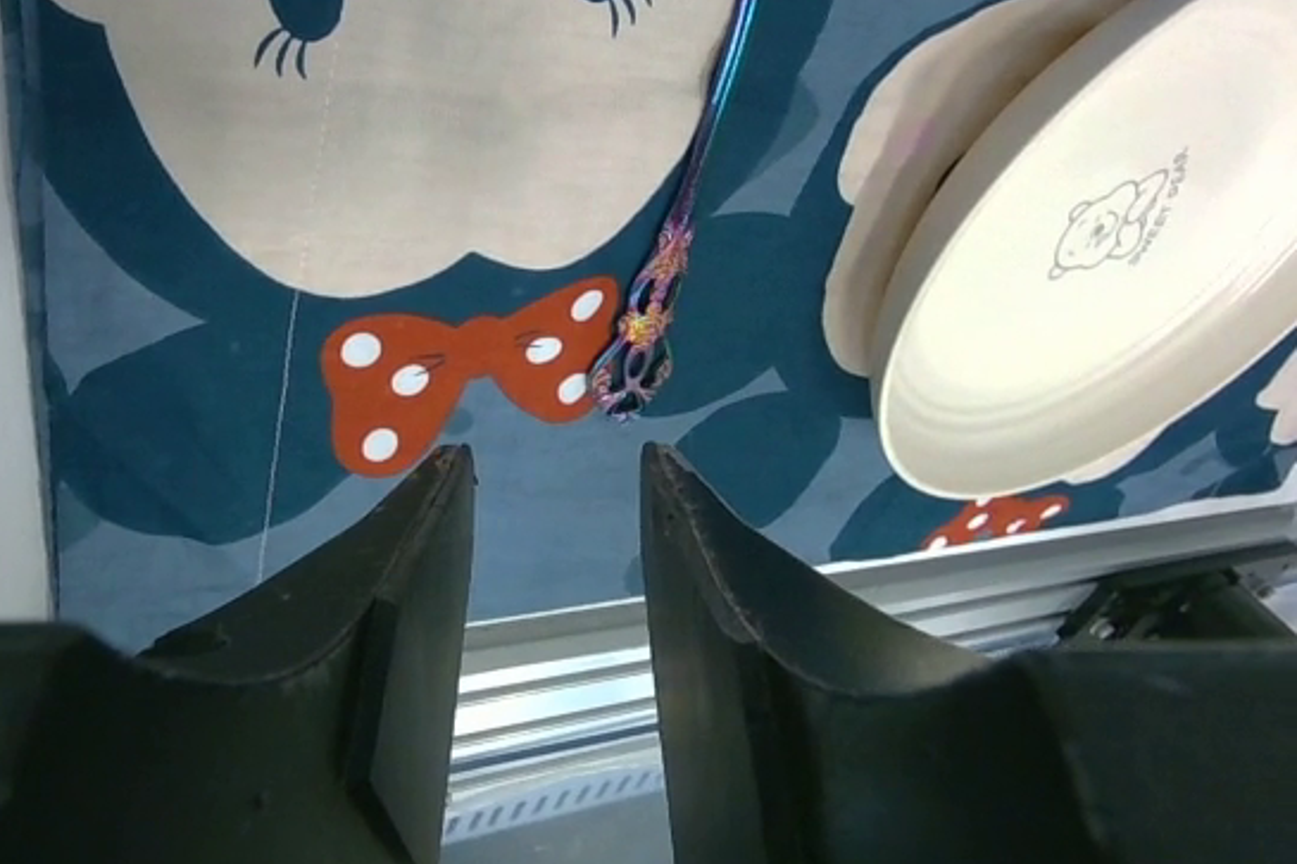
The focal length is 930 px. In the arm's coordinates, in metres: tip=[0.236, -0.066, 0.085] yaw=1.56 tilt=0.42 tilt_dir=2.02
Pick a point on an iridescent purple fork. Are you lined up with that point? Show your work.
Iridescent purple fork: pixel (693, 174)
Spot straight below the gripper: (434, 244)
Gap right in the image ~ 0.061 m
Gap up in the image ~ 0.005 m
Image right, in the arm's axes = (cos(yaw), sin(yaw)) = (cos(1.56), sin(1.56)) = (0.011, 1.000)
Image up, in the arm's axes = (-sin(yaw), cos(yaw)) = (-1.000, 0.011)
Move = gap right * image right + gap up * image up = 0.061 * (0.011, 1.000) + 0.005 * (-1.000, 0.011) = (-0.004, 0.061) m
Target = tip + move = (0.236, -0.066) + (-0.004, 0.061) = (0.232, -0.005) m
Length of the move = sqrt((-0.004)**2 + 0.061**2) = 0.061 m
Lined up (within 0.02 m)? 0.061 >= 0.02, so no
